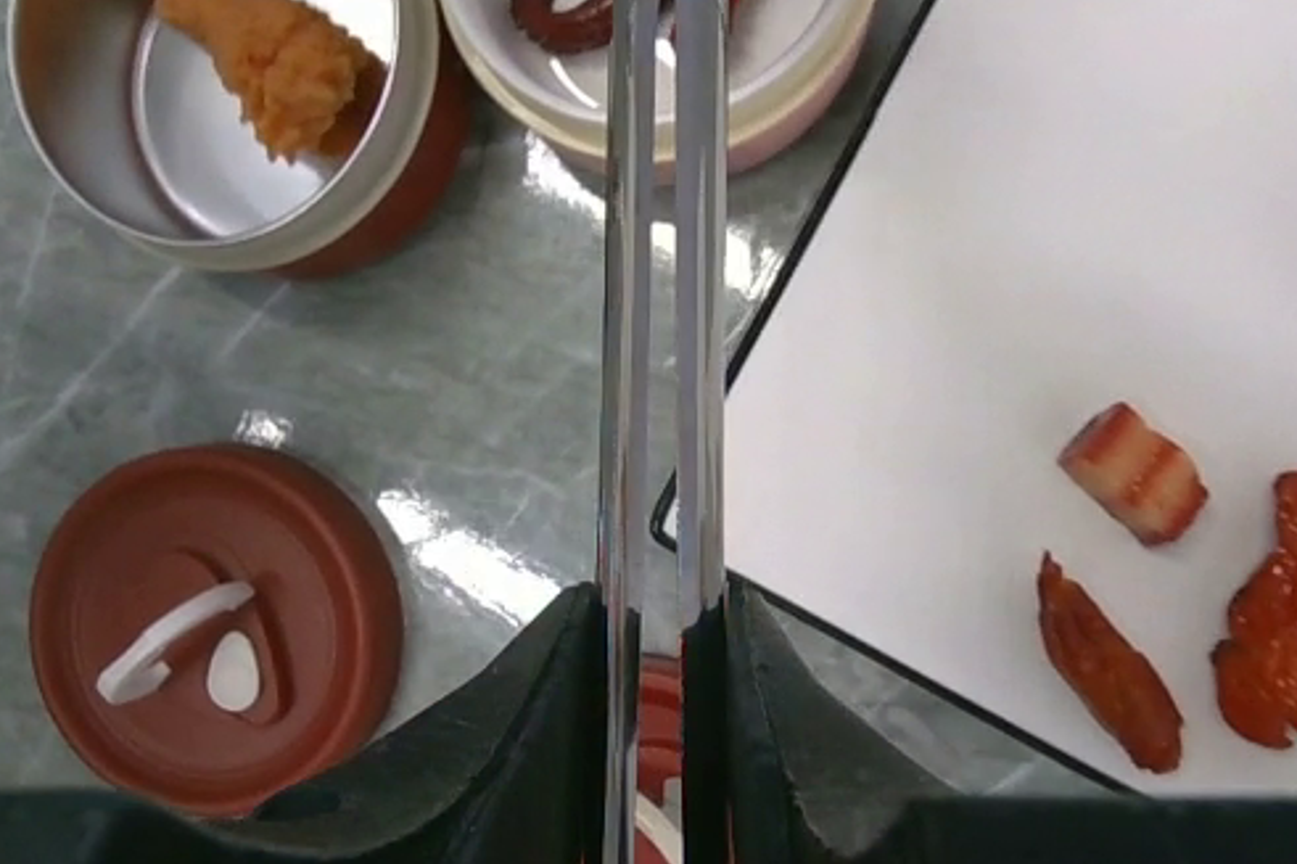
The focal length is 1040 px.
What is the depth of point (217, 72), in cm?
28.6
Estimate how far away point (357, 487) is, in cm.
32.4
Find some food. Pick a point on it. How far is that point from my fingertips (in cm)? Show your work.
Where the fingertips would meet: at (659, 612), depth ~ 14.9 cm
Food: at (302, 80), depth ~ 27.5 cm
Ahead = object depth - fingertip depth = 27.5 - 14.9 = 12.6 cm
Right of the fingertips ~ -10.0 cm
Down from the fingertips ~ -12.6 cm
Total distance = sqrt(ahead**2 + right**2 + down**2) = sqrt(12.6**2 + (-10.0)**2 + (-12.6)**2) = 20.4 cm
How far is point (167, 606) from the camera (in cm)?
31.4
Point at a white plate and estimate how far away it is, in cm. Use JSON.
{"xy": [1171, 178], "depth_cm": 27.7}
